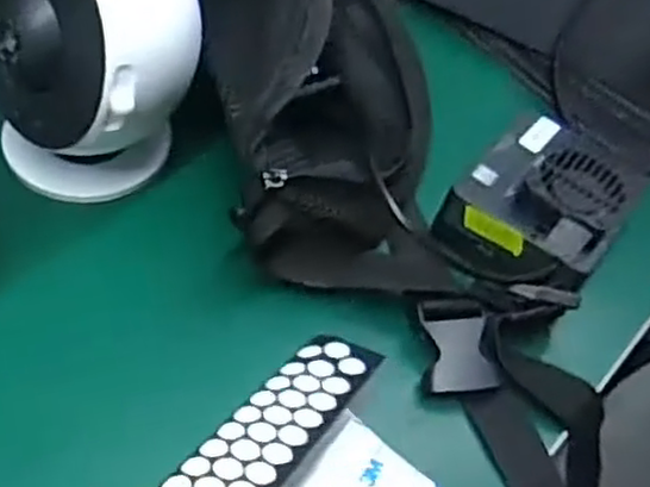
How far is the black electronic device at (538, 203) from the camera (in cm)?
37.0
